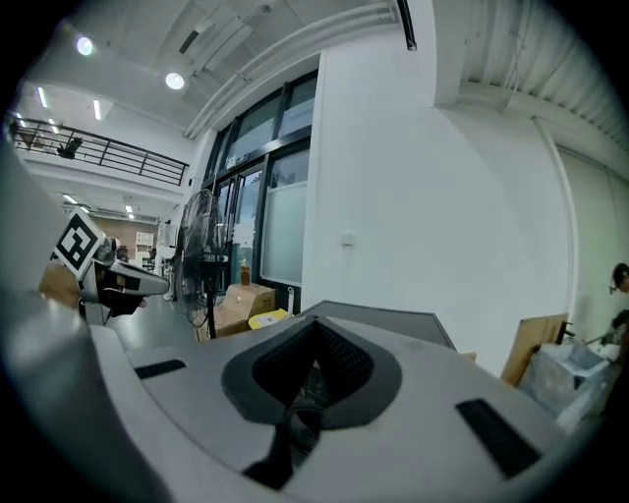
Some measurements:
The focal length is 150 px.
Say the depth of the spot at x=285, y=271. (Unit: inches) About 70.2 inches
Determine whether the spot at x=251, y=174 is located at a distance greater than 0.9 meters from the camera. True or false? True
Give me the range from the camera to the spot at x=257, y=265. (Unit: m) About 1.934 meters
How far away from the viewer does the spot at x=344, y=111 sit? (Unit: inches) About 45.4 inches
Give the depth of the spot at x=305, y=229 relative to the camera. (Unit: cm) About 124.1 centimeters
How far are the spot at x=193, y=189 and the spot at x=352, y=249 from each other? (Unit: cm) About 436.5 centimeters
